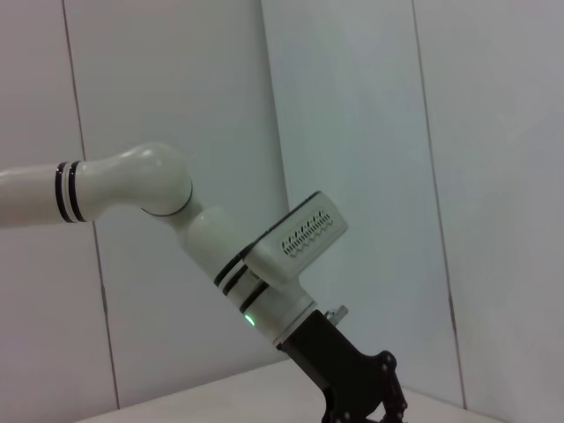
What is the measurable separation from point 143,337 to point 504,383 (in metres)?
0.605

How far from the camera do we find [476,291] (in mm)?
696

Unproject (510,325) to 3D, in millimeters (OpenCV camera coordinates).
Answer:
(269, 136, 651)

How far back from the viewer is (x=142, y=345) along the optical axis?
0.964 m

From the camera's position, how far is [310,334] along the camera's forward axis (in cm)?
50.7

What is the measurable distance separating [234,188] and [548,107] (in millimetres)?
623

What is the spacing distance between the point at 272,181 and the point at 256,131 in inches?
4.18

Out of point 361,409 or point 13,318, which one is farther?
point 13,318

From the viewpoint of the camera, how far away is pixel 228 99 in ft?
3.417

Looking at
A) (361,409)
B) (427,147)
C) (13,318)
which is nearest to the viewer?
(361,409)

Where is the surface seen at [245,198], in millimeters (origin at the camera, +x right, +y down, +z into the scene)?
(-85, -29, 1067)

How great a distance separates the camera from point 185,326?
3.294ft

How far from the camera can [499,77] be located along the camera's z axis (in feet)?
2.008

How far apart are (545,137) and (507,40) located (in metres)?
0.118

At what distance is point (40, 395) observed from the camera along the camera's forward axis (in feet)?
2.899

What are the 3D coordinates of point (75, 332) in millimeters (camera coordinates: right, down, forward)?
(-359, 202, 910)

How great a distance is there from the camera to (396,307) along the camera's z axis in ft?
2.786

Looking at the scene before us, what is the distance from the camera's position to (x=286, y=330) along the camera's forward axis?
1.660ft

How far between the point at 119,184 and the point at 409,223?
45.1 centimetres

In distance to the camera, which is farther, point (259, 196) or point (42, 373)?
point (259, 196)

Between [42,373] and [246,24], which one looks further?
[246,24]

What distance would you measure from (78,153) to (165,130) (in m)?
0.156

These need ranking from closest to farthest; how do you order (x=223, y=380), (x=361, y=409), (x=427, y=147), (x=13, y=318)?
(x=361, y=409)
(x=427, y=147)
(x=13, y=318)
(x=223, y=380)
